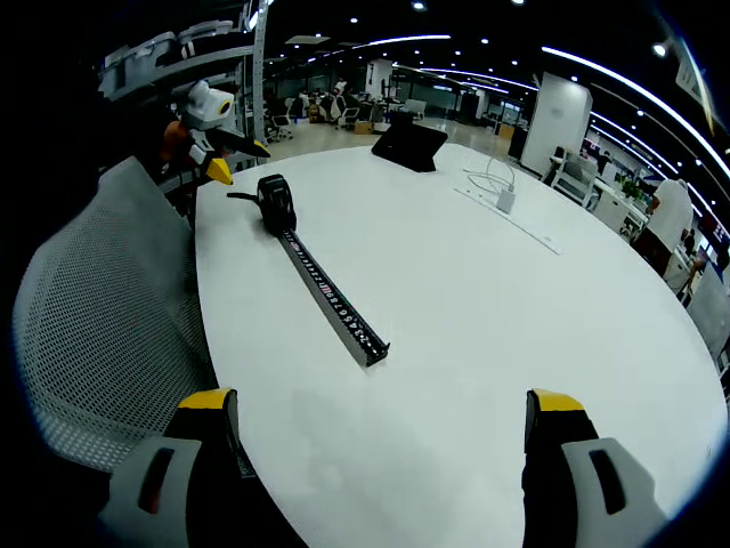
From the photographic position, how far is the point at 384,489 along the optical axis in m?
0.139

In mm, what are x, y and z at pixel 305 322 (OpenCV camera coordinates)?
(-75, 45, 252)

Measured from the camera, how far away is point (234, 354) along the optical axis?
8.40 inches

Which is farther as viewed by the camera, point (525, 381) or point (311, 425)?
point (525, 381)

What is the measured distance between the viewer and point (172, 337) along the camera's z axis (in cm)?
19.6

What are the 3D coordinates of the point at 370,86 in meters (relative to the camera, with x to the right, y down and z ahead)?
(-0.109, -4.790, 4.572)

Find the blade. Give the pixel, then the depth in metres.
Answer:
(325, 295), 0.267 metres

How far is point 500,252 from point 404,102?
6086 mm

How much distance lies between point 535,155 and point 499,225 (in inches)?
232.85

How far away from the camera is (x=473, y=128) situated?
16.254ft

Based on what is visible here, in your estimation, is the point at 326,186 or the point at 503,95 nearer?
the point at 326,186

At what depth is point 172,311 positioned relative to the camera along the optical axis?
0.222 metres

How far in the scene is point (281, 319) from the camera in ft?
0.828

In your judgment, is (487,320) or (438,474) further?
(487,320)

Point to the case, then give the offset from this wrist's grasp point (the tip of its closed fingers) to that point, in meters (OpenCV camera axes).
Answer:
[275, 198], offset (-0.151, -0.184, 0.199)

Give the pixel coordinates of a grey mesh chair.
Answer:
(104,331)

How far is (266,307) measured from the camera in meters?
0.261

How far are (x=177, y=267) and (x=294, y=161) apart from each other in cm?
50.4

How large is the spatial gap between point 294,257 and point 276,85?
629.7 centimetres

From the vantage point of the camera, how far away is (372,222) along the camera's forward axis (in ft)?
1.328
